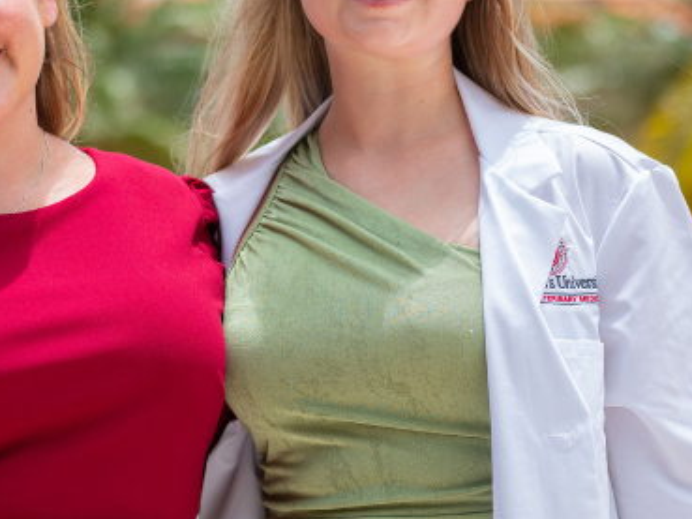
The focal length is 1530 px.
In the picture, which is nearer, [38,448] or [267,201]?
[38,448]

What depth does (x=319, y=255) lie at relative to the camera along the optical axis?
2.42m

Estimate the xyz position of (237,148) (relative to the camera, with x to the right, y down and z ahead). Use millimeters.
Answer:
(-200, -204, 2812)

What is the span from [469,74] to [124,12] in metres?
7.45

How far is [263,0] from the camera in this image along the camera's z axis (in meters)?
2.75

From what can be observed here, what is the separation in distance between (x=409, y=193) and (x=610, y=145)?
0.33m

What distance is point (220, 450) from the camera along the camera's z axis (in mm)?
2477

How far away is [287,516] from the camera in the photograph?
2419mm

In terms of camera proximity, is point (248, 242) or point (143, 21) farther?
point (143, 21)

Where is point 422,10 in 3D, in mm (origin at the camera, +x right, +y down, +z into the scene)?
(121, -396, 2444)

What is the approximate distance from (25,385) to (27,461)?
11cm

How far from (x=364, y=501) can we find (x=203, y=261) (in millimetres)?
465

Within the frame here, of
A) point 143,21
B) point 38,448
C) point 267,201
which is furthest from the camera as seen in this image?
point 143,21

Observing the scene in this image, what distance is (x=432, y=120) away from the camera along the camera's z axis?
258cm

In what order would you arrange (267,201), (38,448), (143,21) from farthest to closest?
(143,21) → (267,201) → (38,448)

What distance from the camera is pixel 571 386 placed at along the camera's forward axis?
2195mm

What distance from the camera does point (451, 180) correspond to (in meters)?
2.50

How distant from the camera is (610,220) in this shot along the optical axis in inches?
90.9

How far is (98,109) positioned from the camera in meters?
9.15

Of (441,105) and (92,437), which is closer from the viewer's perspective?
(92,437)

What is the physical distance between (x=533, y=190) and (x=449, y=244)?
152 mm

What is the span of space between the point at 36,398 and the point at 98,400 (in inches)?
3.7

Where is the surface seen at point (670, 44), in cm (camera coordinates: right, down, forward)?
(207, -138, 1001)
